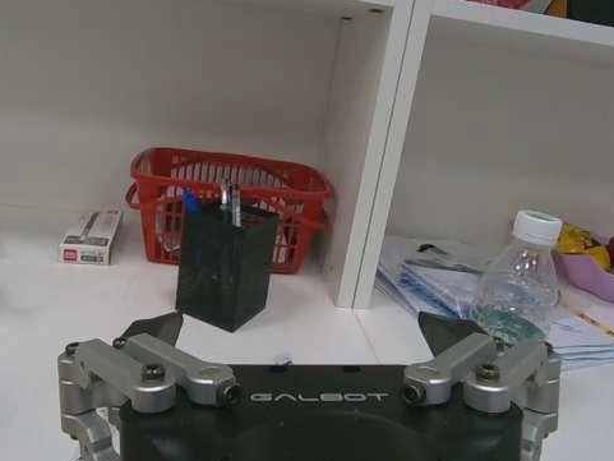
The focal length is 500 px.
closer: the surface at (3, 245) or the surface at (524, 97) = surface at (3, 245)
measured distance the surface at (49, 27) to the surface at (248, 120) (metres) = 0.293
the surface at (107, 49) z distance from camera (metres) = 0.652
